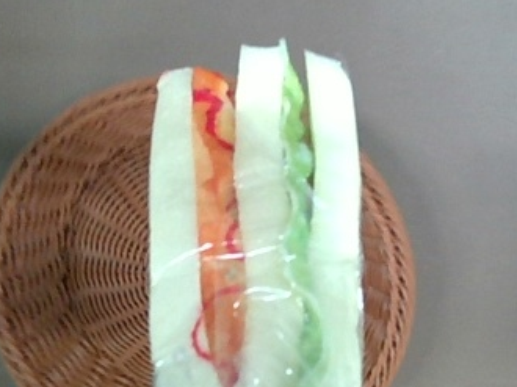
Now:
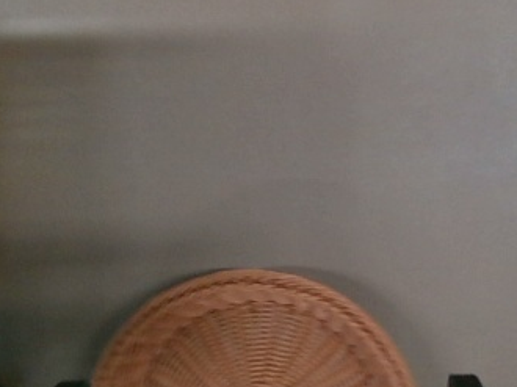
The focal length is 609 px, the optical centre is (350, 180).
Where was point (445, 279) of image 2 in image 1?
[467, 128]
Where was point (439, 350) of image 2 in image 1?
[446, 215]
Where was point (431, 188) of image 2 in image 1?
[465, 6]
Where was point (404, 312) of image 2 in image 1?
[409, 164]
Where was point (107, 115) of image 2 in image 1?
out of view
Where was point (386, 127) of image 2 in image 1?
out of view
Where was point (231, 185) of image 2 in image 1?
out of view
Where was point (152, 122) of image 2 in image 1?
out of view
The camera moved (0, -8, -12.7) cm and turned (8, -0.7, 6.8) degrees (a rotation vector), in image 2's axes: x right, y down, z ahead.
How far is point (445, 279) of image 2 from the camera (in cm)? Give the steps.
Same point in image 1: (467, 128)
Lens distortion: small
Without the rotation = (467, 128) rotated by (-8, 0.7, -6.8) degrees = (472, 199)
Parallax in y = 199 - 279 = -80 px
Pixels from centre = 199 - 180 = 19 px
Depth = (focal length × move down - pixels from centre × move ahead) / parallax = (609 × (-8) - 19 × (-12.7)) / (-80) = (-4872 - (-241.3)) / (-80) = -4630.7 / (-80) = 57.9 cm
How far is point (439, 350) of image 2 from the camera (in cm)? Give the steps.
Same point in image 1: (446, 215)
Lens distortion: small
Without the rotation = (446, 215) rotated by (-8, 0.7, -6.8) degrees = (464, 289)
Parallax in y = 289 - 350 = -61 px
Pixels from centre = 289 - 180 = 109 px
Depth = (focal length × move down - pixels from centre × move ahead) / parallax = (609 × (-8) - 109 × (-12.7)) / (-61) = (-4872 - (-1384.3)) / (-61) = -3487.7 / (-61) = 57.2 cm
